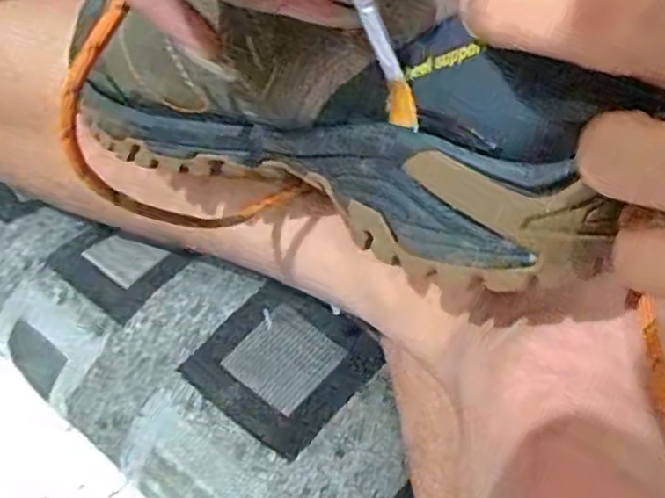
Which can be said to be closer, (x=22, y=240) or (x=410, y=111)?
(x=410, y=111)

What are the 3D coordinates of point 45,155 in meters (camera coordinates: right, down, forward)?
(-0.135, -0.048, 0.360)

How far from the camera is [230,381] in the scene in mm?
313

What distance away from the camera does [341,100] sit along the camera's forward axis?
7.32 inches

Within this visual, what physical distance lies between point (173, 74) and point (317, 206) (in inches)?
2.88

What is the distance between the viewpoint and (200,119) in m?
0.24

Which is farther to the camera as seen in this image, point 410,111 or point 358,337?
point 358,337

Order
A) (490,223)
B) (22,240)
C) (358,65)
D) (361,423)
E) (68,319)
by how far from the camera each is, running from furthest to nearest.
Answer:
(22,240) > (68,319) > (361,423) > (358,65) > (490,223)

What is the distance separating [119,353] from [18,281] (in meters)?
0.08

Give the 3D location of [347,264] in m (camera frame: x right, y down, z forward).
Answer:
(0.008, 0.006, 0.258)

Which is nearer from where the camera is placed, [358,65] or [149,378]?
[358,65]

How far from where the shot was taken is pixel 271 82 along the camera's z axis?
207 millimetres

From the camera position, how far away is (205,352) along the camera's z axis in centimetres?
32.6

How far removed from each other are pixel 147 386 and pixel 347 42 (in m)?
0.21

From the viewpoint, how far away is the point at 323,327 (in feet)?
1.07

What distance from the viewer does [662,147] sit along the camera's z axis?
0.11m

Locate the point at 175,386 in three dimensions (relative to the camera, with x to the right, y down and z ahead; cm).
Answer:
(-6.5, 6.0, 32.1)

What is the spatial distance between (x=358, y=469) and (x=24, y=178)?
0.23 m

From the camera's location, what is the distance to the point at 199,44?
0.18 meters

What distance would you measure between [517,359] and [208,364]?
18.2 centimetres

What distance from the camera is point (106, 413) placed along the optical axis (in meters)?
0.33

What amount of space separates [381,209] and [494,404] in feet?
0.20

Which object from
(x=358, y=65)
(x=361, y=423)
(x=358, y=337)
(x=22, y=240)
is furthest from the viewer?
(x=22, y=240)
